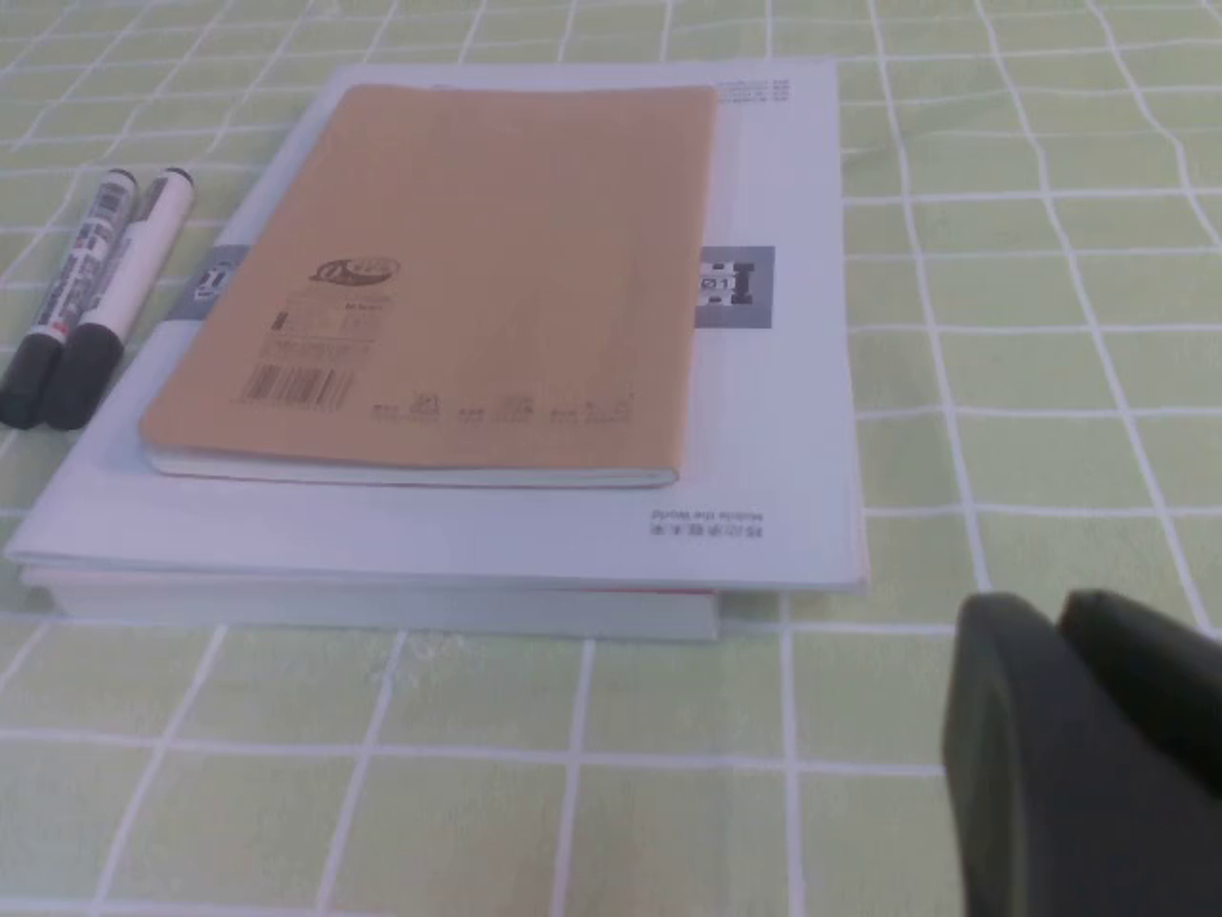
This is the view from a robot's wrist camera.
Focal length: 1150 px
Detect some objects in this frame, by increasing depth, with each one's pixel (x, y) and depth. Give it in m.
- white book: [768, 495]; 0.284 m
- white book: [172, 598]; 0.296 m
- brown notebook: [449, 287]; 0.349 m
- black and white marker: [39, 352]; 0.374 m
- black and white marker: [94, 348]; 0.376 m

